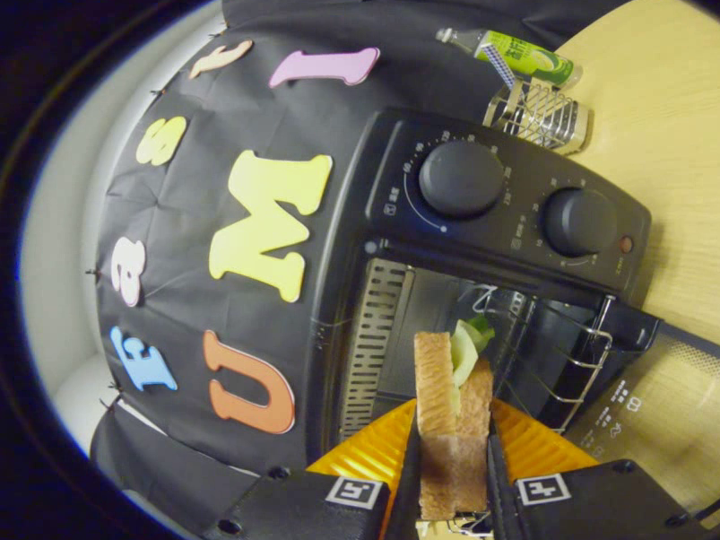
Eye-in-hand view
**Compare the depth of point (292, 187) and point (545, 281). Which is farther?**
Point (292, 187)

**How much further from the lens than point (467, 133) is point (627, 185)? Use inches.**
1.4 inches

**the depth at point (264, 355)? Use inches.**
24.3 inches

